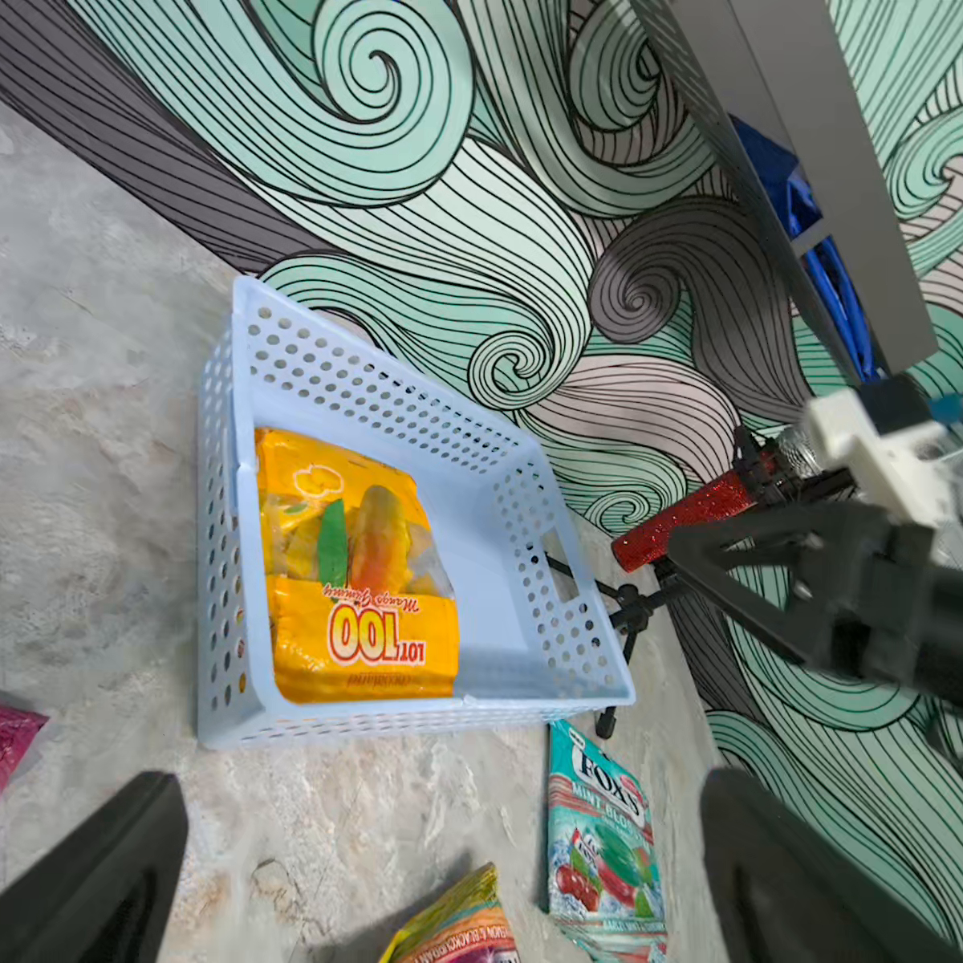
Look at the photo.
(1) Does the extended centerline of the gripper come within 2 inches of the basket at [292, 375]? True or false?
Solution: false
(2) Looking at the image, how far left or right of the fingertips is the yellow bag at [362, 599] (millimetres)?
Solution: 45 millimetres left
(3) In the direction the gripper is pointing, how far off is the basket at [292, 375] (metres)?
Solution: 0.336 metres
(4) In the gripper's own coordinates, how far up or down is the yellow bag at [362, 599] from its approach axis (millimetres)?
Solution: 106 millimetres down
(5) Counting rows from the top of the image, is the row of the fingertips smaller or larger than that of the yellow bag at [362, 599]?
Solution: larger
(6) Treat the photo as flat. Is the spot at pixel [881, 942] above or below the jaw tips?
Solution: below
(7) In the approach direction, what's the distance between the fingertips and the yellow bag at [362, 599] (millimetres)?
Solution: 188 millimetres
